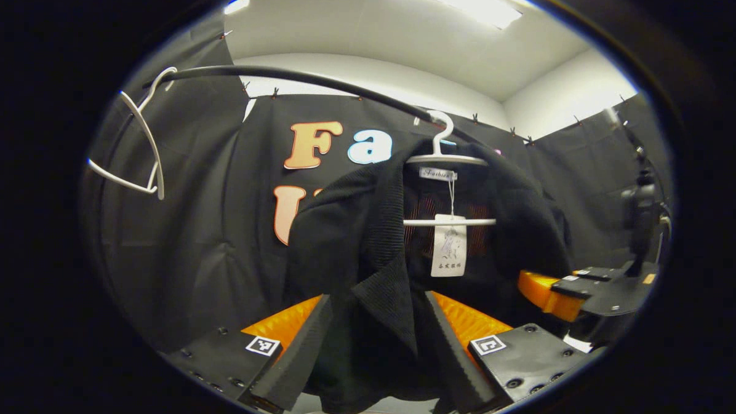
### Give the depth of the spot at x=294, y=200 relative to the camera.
89.6cm

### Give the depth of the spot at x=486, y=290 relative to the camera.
21.2cm

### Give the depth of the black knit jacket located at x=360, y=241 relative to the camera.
23.4cm

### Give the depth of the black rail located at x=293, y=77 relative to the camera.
18.2cm

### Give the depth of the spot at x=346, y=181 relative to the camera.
27.1cm

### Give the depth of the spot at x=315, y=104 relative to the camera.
99.7cm

